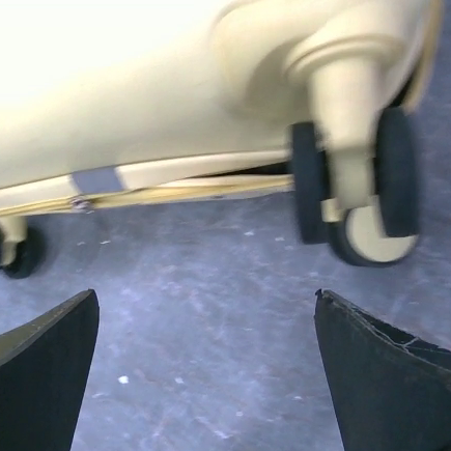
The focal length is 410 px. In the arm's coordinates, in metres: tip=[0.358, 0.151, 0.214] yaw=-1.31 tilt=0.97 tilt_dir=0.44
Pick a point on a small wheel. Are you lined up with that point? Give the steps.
Small wheel: pixel (395, 160)
Spot straight below the gripper: (267, 284)
Gap right in the image ≈ 0.069 m
Gap up in the image ≈ 0.051 m
Image right, in the arm's axes = (cos(yaw), sin(yaw)) = (cos(-1.31), sin(-1.31)) = (0.258, -0.966)
Image up, in the arm's axes = (-sin(yaw), cos(yaw)) = (0.966, 0.258)
Move = gap right · image right + gap up · image up = 0.069 · (0.258, -0.966) + 0.051 · (0.966, 0.258) = (0.067, -0.053) m
New position = tip + move = (0.358, 0.151) + (0.067, -0.053) = (0.425, 0.098) m
Distance to move = √(0.067² + (-0.053)²) = 0.085 m
Lined up (within 0.02 m)? 0.085 ≥ 0.02, so no
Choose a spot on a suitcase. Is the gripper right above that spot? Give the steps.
Suitcase: pixel (22, 109)
Spot straight below the gripper: (267, 284)
Gap right in the image ≈ -0.086 m
Gap up in the image ≈ 0.082 m
Image right, in the arm's axes = (cos(yaw), sin(yaw)) = (cos(-1.31), sin(-1.31)) = (0.258, -0.966)
Image up, in the arm's axes = (-sin(yaw), cos(yaw)) = (0.966, 0.258)
Move = gap right · image right + gap up · image up = -0.086 · (0.258, -0.966) + 0.082 · (0.966, 0.258) = (0.057, 0.104) m
New position = tip + move = (0.358, 0.151) + (0.057, 0.104) = (0.415, 0.255) m
Distance to move = √(0.057² + 0.104²) = 0.119 m
Lined up (within 0.02 m)? 0.119 ≥ 0.02, so no
